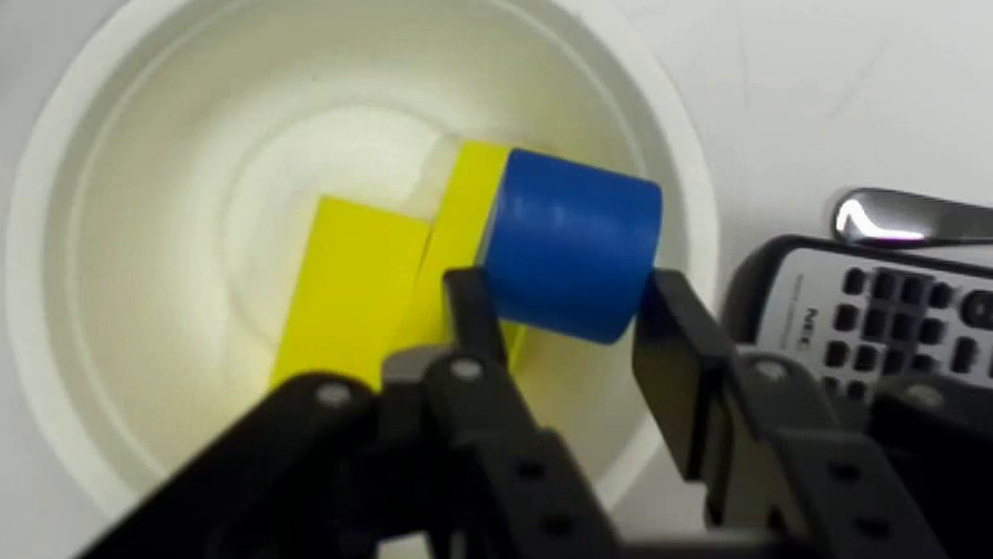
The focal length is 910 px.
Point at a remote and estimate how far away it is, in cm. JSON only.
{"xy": [864, 311], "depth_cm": 24.8}
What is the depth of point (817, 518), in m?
0.090
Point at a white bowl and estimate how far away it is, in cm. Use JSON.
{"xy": [358, 39], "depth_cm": 23.1}
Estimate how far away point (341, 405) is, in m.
0.117
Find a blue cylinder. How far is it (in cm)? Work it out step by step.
Position in the image: (572, 222)
Opposite edges: (549, 329), (590, 166)
Apparent size = sqrt((590 - 549)^2 + (329 - 166)^2) = 168 px
Real size: about 3.2 cm
Depth = focal length * real size / apparent size = 910 * 3.2 / 168 = 17.3 cm
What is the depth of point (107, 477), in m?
0.210
